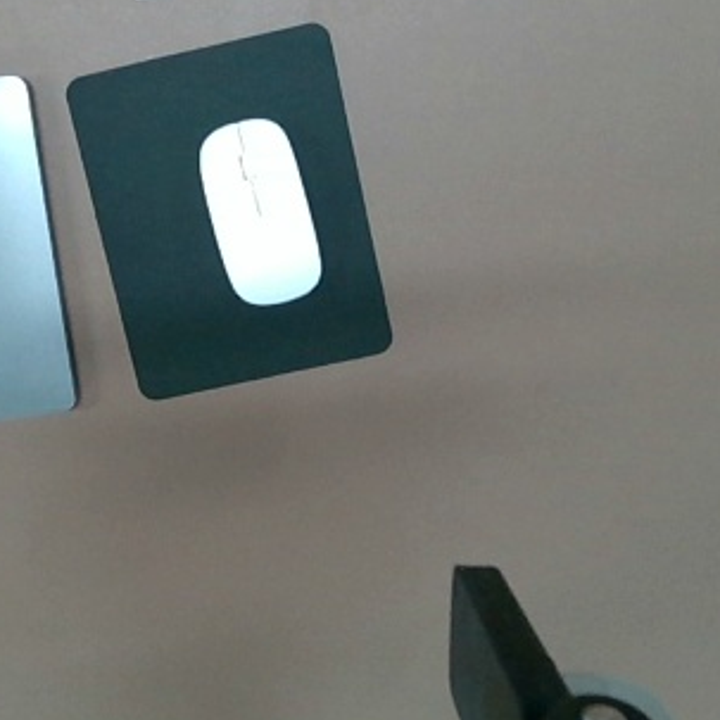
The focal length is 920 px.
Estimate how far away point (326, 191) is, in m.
0.564
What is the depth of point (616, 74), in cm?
55.0
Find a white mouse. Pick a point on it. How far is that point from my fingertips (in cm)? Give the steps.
Where the fingertips would meet: at (182, 586), depth ≈ 16.4 cm
White mouse: at (250, 179), depth ≈ 56.4 cm
Forward = object depth − fingertip depth = 56.4 − 16.4 = 40.0 cm
Right of the fingertips ≈ 1.7 cm
Down from the fingertips ≈ -9.8 cm
Total distance = √(forward² + right² + down²) = √(40.0² + 1.7² + (-9.8)²) = 41.2 cm
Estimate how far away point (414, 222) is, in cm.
56.7
